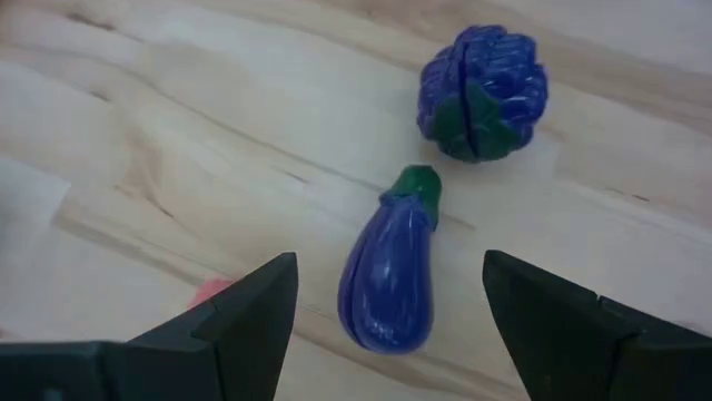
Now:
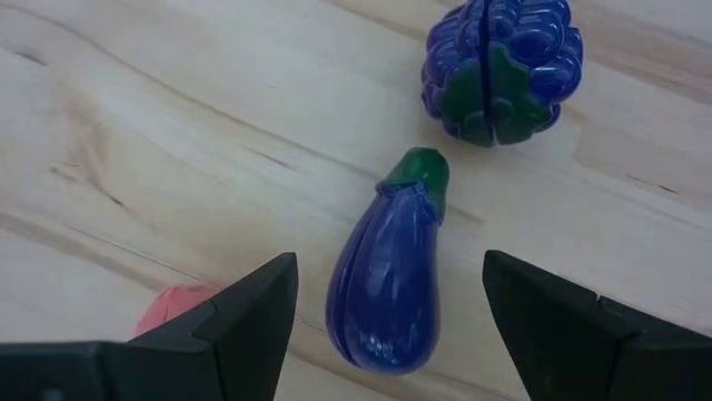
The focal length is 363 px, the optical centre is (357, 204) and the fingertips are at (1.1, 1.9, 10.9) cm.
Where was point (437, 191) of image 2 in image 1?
[431, 201]
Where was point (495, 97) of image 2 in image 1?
[474, 123]
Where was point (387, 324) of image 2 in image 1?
[388, 313]
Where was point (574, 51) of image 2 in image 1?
[540, 84]
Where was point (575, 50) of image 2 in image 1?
[541, 83]
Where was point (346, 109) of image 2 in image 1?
[355, 133]
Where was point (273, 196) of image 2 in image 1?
[294, 207]
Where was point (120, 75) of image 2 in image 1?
[171, 109]
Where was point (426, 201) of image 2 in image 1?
[420, 210]
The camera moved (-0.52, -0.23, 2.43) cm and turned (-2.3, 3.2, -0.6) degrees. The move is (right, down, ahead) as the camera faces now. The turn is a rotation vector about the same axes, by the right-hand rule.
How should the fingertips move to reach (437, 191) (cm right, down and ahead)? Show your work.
Match in image 1: (431, 201)
Lens distortion: small
Corrected for the turn = (431, 201) rotated by (2.3, -3.2, 0.6) degrees = (410, 187)
Parallax in x = 410 - 437 = -27 px
Pixels from centre = 410 - 357 = 53 px
Depth = (focal length * move right - pixels from centre * move ahead) / parallax = (363 * (-0.52) - 53 * 2.43) / (-27) = (-188.76 - 128.79) / (-27) = -317.55 / (-27) = 11.8 cm
Right of the camera = (x - centre x) * depth / focal length = (437 - 357) * 11.8 / 363 = 2.6 cm
Down from the camera = (y - centre y) * depth / focal length = (191 - 204) * 11.8 / 363 = -0.4 cm
From the fingertips = (right, down, depth) - fingertips = (2.6, -0.4, 11.8) - (1.1, 1.9, 10.9) = (1.5, -2.3, 0.9) cm
Would closing now pinch that exact spot? no
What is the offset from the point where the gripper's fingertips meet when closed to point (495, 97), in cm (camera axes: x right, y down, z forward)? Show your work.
Match in image 1: (474, 123)
Lens distortion: small
Corrected for the turn = (474, 123) rotated by (2.3, -3.2, 0.6) degrees = (454, 110)
Parallax in x = 454 - 495 = -41 px
Pixels from centre = 454 - 357 = 97 px
Depth = (focal length * move right - pixels from centre * move ahead) / parallax = (363 * (-0.52) - 97 * 2.43) / (-41) = (-188.76 - 235.71) / (-41) = -424.47 / (-41) = 10.4 cm
Right of the camera = (x - centre x) * depth / focal length = (495 - 357) * 10.4 / 363 = 4.0 cm
Down from the camera = (y - centre y) * depth / focal length = (97 - 204) * 10.4 / 363 = -3.1 cm
From the fingertips = (right, down, depth) - fingertips = (4.0, -3.1, 10.4) - (1.1, 1.9, 10.9) = (2.9, -5.0, -0.5) cm
Would closing now pinch that exact spot? no
